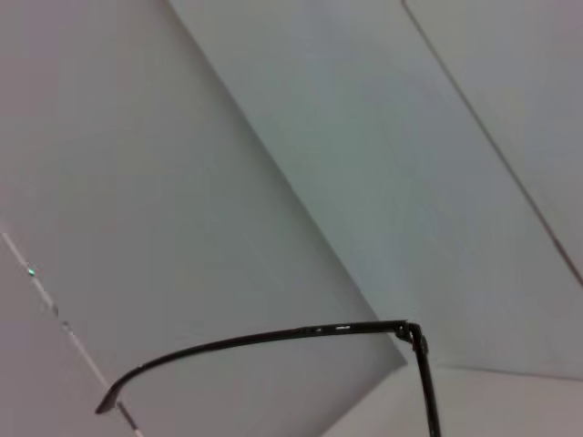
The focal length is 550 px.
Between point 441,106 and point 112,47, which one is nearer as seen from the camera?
point 441,106

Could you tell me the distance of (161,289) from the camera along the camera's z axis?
2.461 ft

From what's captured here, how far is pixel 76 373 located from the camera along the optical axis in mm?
692

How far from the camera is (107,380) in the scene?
70.6 cm

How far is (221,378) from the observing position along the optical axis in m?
0.765

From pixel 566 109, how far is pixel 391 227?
322 mm

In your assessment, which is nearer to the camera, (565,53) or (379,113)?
(565,53)

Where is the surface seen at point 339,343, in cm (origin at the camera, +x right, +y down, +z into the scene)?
(6.4, 19.1, 85.1)

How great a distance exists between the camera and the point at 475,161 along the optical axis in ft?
1.813

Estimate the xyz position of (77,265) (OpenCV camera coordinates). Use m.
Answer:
(-0.281, 0.058, 0.711)

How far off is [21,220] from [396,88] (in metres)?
0.479

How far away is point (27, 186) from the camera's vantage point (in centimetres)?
69.6

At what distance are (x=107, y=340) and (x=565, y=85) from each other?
59.1cm

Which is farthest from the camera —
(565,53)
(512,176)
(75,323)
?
(75,323)

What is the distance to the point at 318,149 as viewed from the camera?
0.766m

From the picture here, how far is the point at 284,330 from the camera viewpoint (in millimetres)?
817

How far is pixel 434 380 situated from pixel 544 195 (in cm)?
37.1

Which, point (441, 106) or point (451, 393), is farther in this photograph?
point (451, 393)

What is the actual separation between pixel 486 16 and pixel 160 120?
0.477 meters

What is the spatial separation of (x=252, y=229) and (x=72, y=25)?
368mm

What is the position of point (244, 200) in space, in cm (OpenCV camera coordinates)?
(-7.9, -2.9, 82.1)

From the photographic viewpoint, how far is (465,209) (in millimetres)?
603

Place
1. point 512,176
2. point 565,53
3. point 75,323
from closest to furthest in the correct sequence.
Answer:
1. point 565,53
2. point 512,176
3. point 75,323
